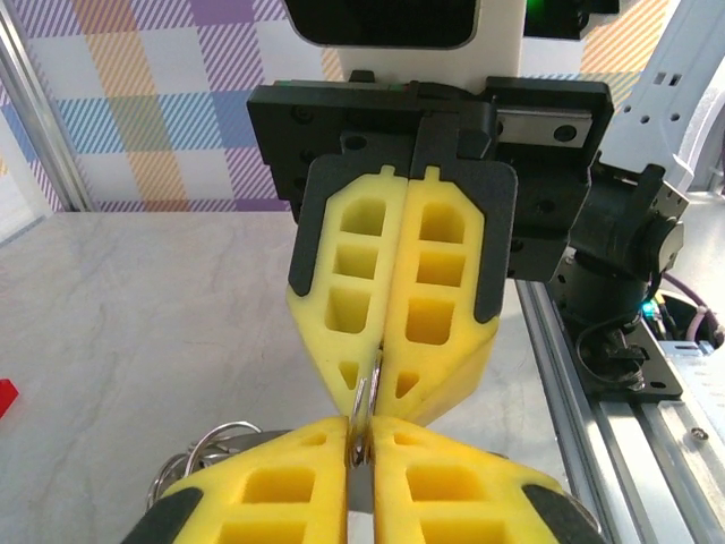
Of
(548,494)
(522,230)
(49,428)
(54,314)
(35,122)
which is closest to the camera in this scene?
(548,494)

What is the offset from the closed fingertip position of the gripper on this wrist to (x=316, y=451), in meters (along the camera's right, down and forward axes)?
(-0.007, -0.006, -0.019)

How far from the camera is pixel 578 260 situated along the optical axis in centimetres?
37.7

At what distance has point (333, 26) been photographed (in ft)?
0.35

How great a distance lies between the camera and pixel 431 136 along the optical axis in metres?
0.11

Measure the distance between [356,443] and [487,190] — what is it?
0.07 m

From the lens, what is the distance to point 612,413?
1.100ft

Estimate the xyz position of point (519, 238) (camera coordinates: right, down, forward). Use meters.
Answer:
(0.053, -0.011, 0.145)

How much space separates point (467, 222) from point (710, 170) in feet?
2.30

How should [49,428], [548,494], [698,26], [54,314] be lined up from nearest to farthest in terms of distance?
[548,494]
[698,26]
[49,428]
[54,314]

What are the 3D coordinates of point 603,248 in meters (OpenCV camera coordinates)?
(0.189, -0.019, 0.339)

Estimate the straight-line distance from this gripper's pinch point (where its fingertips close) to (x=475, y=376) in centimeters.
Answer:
3.3

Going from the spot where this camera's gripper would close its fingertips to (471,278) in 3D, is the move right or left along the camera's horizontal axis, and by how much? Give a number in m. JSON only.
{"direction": "right", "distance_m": 0.026}

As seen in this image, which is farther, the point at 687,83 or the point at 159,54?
the point at 159,54

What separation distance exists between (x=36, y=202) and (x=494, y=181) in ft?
2.76

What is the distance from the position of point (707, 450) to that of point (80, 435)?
46.3cm

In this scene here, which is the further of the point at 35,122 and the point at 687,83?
the point at 35,122

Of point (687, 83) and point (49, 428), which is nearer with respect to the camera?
point (687, 83)

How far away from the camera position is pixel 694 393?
0.34 m

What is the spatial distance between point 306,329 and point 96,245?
0.64 metres

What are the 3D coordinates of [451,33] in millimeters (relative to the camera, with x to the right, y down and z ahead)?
(22, -55, 101)

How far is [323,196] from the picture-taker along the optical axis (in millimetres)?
113

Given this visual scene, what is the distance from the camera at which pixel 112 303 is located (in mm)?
504

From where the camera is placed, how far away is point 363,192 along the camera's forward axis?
112 millimetres

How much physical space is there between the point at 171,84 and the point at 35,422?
51.5 cm

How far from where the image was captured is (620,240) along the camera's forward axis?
0.33m

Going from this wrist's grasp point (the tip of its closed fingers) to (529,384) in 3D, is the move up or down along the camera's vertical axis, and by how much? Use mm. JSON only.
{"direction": "down", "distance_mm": 56}
